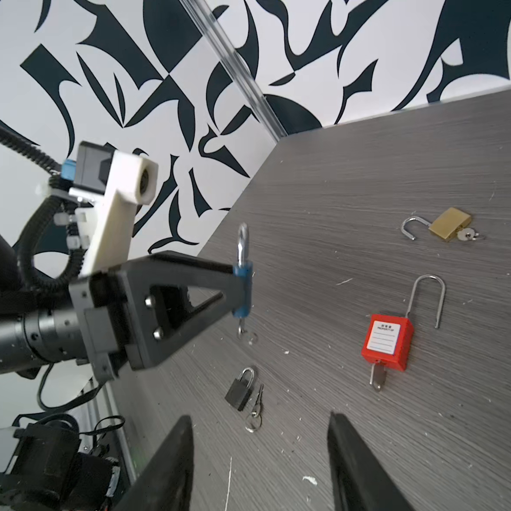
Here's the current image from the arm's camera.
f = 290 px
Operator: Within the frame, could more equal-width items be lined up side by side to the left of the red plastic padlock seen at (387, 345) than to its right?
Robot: yes
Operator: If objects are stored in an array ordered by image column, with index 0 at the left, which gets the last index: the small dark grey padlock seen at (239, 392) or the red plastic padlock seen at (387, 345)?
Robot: the red plastic padlock
